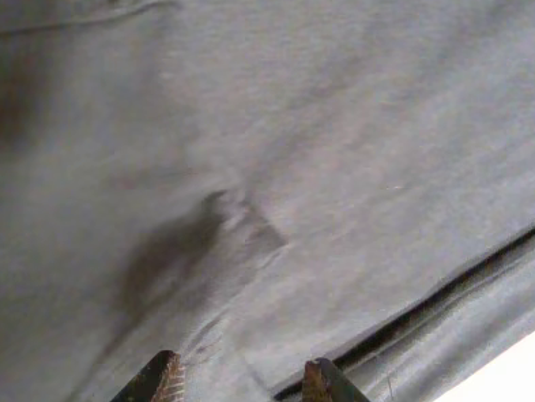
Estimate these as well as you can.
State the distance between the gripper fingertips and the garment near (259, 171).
roughly 8.1 cm
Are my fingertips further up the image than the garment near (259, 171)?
no
